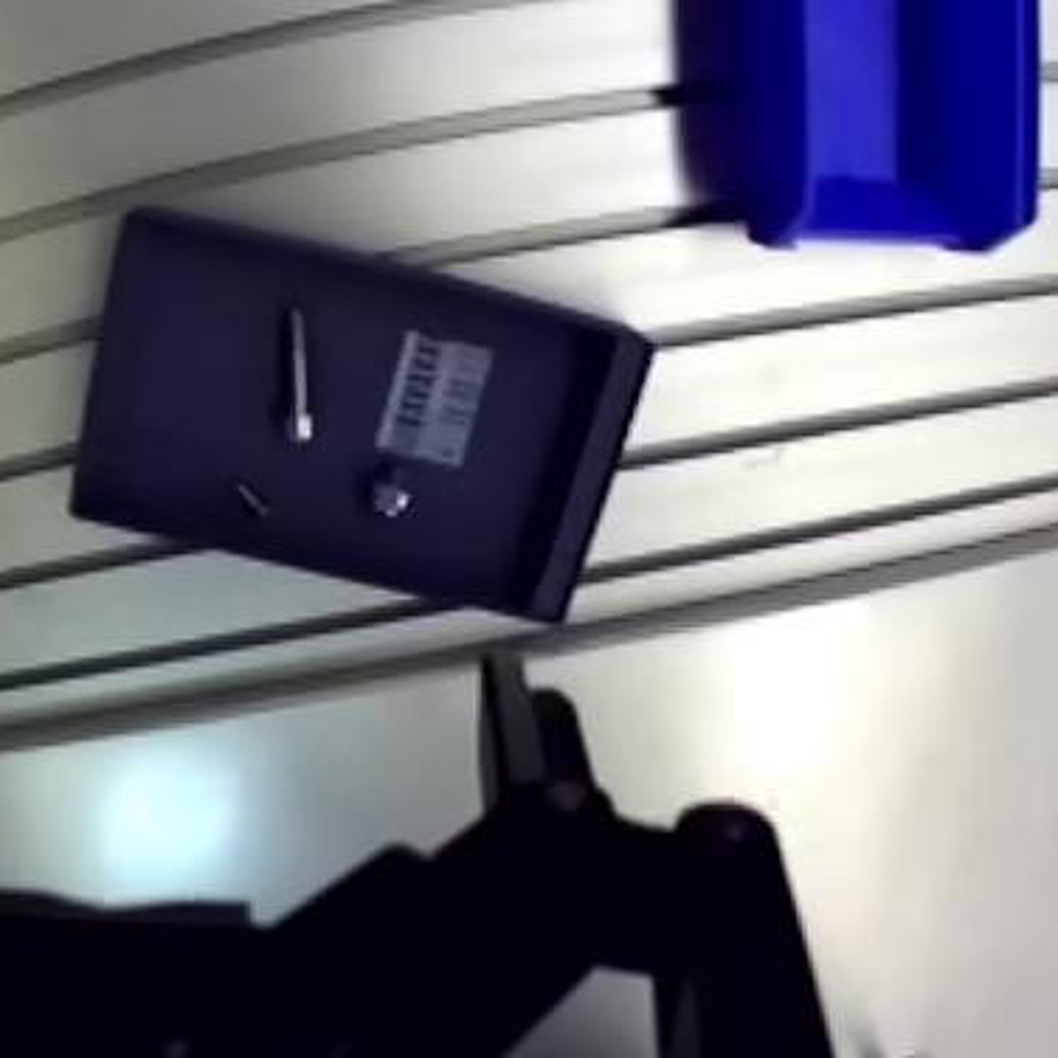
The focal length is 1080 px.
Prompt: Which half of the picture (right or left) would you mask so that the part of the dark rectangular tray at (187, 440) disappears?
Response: left

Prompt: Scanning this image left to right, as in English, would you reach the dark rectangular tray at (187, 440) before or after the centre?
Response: before

